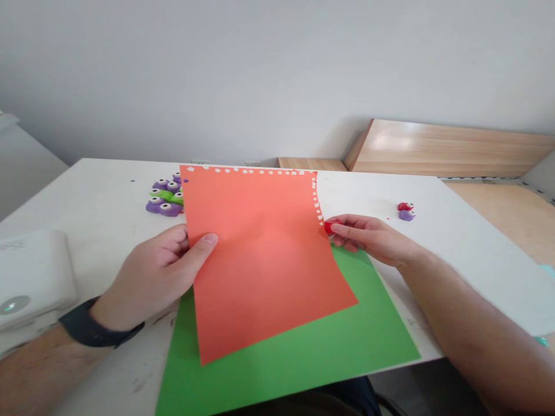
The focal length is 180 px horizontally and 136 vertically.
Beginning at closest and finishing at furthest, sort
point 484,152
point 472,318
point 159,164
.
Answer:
point 472,318, point 159,164, point 484,152

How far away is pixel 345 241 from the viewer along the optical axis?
1.045 ft

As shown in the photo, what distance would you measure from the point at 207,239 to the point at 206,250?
0.063 ft

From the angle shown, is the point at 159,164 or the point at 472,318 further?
the point at 159,164

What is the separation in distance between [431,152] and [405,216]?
97.6 cm

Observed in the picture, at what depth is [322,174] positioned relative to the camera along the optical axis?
49.5 centimetres

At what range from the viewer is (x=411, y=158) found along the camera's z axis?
100.2cm

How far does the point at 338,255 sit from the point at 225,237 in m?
0.199

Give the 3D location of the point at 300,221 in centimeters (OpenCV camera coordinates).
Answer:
(4.1, 3.0, 30.3)

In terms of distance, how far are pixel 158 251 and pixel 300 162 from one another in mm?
966

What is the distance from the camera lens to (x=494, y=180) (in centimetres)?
130.3

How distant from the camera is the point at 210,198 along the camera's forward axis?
0.248 meters

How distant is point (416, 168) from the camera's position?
1.044 m

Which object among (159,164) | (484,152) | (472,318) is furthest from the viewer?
(484,152)

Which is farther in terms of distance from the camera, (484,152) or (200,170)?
(484,152)

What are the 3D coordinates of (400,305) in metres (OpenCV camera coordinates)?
(0.190, 0.199, 0.263)

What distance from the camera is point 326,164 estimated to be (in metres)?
1.052

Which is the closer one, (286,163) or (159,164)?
(159,164)

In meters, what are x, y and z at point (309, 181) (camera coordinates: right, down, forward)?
(0.058, -0.063, 0.317)

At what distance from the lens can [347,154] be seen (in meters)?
1.063

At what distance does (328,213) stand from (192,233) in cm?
29.9

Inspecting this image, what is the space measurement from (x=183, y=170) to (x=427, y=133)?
4.107 ft

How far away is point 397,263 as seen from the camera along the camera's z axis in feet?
0.842
